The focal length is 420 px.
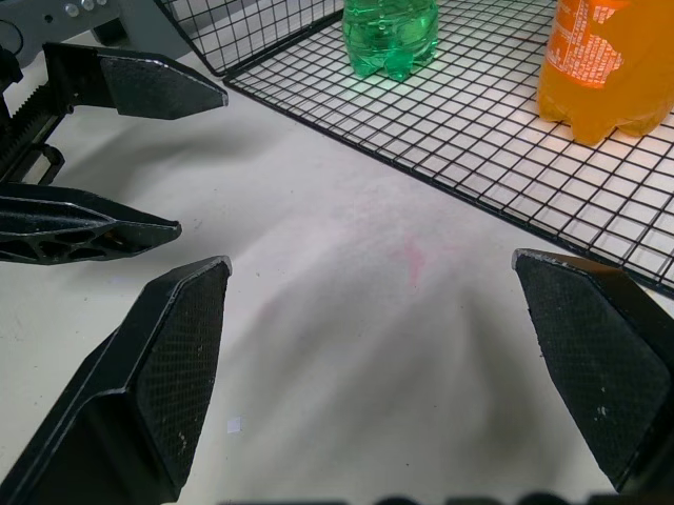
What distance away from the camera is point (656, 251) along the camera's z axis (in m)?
0.147

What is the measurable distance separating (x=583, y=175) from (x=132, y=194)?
0.220 meters

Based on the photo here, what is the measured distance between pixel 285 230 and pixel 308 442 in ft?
0.299

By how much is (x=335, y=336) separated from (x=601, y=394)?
9.1 cm

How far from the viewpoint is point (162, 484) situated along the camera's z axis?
69mm

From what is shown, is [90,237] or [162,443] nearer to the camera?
[162,443]

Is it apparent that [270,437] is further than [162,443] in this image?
Yes

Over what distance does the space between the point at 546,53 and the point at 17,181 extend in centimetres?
21.8

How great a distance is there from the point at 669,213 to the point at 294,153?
0.166 metres

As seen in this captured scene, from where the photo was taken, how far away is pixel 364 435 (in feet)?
0.415

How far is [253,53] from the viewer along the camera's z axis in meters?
0.298

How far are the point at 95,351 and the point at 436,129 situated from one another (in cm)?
19.3

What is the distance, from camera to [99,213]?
0.125 metres

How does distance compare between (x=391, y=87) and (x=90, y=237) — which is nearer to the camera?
(x=90, y=237)

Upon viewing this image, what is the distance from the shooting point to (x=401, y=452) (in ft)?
0.398

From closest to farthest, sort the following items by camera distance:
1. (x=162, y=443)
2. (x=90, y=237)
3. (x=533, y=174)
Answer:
(x=162, y=443), (x=90, y=237), (x=533, y=174)

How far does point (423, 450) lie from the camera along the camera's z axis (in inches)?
4.75

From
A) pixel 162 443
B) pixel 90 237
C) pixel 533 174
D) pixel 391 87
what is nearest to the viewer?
pixel 162 443

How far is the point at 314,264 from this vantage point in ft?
0.563

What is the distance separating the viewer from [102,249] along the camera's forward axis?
0.137 m

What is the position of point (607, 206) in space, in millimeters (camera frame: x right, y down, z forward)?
(111, -18, 165)

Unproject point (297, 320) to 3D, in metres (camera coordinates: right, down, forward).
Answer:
(-0.013, 0.026, 0.156)

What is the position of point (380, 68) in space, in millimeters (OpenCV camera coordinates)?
(32, -117, 263)
